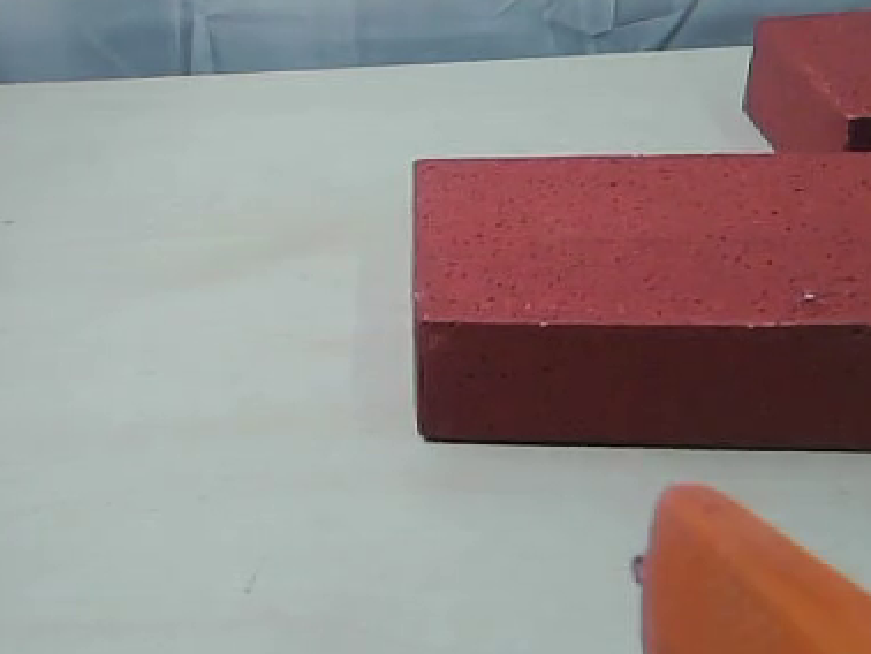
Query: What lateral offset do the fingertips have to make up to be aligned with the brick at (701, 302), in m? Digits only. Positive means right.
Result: +0.14
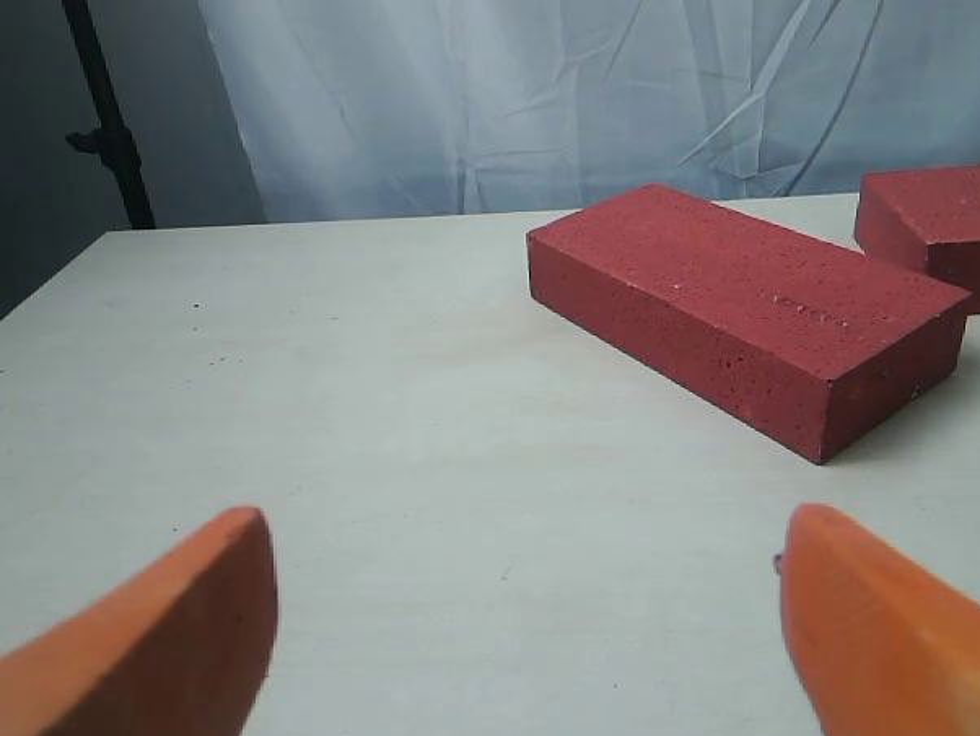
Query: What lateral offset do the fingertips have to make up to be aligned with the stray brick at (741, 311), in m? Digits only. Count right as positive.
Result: +0.12
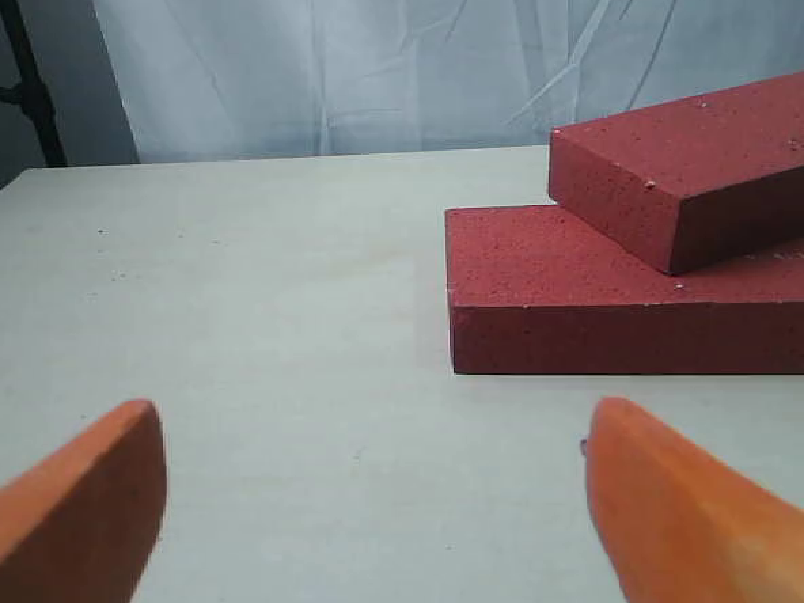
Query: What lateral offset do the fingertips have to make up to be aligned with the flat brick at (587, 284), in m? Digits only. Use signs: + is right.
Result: +0.12
